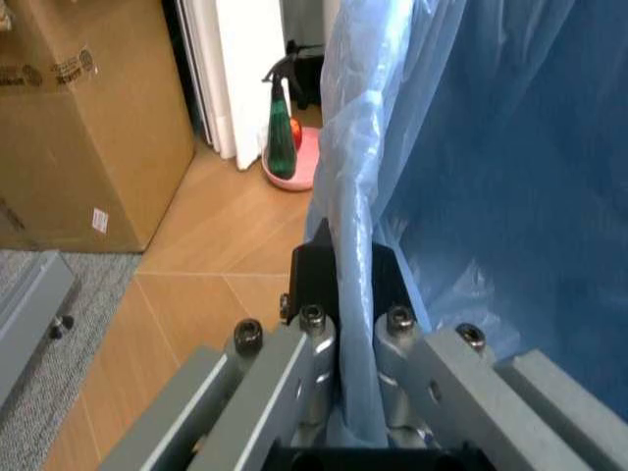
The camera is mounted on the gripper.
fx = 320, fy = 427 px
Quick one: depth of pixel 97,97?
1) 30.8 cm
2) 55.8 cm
2
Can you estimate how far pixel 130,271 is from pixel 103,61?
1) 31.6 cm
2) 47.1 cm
1
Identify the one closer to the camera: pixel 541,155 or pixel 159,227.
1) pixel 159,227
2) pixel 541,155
2
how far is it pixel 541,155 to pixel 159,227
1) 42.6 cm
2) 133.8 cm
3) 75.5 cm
3
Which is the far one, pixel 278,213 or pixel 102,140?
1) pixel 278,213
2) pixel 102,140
1
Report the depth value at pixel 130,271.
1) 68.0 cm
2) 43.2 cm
1
